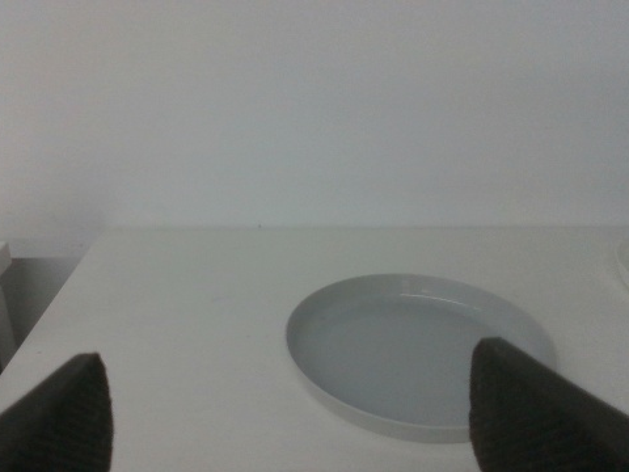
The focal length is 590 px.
Question: Range to the spot at x=60, y=352?
A. 0.290 m
B. 0.431 m
Answer: B. 0.431 m

Question: I need to know: is the spot at x=133, y=307 over 0.71 m from the camera?
A. Yes
B. No
Answer: B. No

Question: How far off is the spot at x=472, y=62 from whoever took this picture?
A. 1.123 m
B. 0.569 m
C. 2.213 m
Answer: B. 0.569 m

Question: Along the viewing direction, how far away is the spot at x=592, y=214?
A. 0.137 m
B. 0.638 m
C. 0.296 m
Answer: B. 0.638 m

Question: How far from the camera would you say the spot at x=568, y=125 is?
A. 0.403 m
B. 0.271 m
C. 0.598 m
Answer: C. 0.598 m

